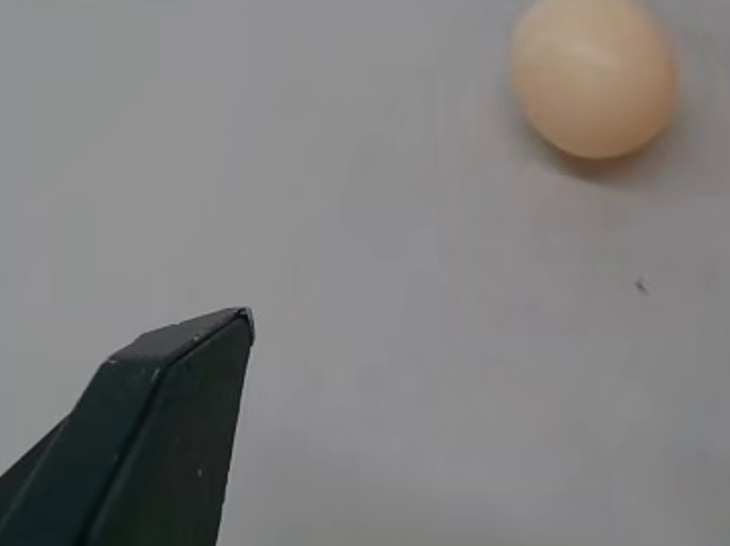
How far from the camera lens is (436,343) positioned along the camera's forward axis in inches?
7.12

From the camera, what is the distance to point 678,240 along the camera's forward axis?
0.187m

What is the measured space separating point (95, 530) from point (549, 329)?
0.434ft

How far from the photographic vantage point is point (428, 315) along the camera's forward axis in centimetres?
18.6

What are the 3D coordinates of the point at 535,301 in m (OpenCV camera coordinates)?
(0.040, 0.007, 0.184)

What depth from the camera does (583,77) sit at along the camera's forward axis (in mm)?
185

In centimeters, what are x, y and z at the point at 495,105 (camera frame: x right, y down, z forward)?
(3.7, -4.7, 22.4)

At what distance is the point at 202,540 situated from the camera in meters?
0.083

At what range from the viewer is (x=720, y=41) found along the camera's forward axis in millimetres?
225

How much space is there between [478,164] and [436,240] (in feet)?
0.091

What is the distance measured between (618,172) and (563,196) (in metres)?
0.016

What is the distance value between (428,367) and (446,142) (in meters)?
0.071

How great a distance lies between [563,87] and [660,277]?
0.051 metres

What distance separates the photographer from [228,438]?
3.73 inches

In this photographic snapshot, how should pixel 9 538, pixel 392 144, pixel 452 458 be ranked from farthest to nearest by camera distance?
pixel 392 144
pixel 452 458
pixel 9 538

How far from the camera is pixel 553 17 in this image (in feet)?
0.620

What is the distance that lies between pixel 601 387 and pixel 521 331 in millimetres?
23

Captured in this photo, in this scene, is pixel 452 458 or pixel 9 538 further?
pixel 452 458

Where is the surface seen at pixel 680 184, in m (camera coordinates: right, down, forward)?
(0.081, -0.023, 0.197)

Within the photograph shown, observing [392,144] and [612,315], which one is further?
[392,144]

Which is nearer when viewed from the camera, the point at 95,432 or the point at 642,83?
the point at 95,432

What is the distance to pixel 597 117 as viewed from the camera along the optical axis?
18.9cm

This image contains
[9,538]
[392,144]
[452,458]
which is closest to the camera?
[9,538]
